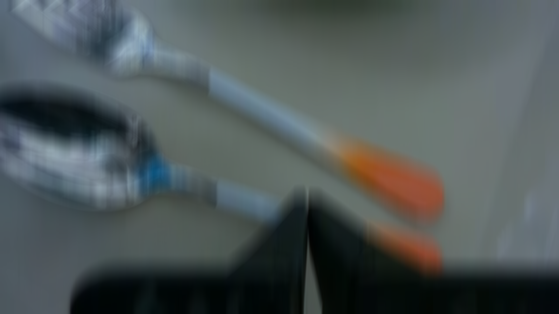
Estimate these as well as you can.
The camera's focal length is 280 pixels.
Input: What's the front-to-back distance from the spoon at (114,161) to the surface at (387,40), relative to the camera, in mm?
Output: 43 millimetres.
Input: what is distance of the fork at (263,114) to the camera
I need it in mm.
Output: 117 millimetres.
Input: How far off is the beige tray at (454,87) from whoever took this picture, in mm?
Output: 143 millimetres.
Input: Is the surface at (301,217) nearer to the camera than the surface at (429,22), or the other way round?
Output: The surface at (301,217).
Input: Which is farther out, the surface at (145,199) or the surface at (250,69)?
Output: The surface at (250,69).
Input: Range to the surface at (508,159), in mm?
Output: 138 millimetres.
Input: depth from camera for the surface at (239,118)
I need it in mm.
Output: 117 millimetres.
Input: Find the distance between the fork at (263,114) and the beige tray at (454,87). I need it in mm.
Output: 101 millimetres.
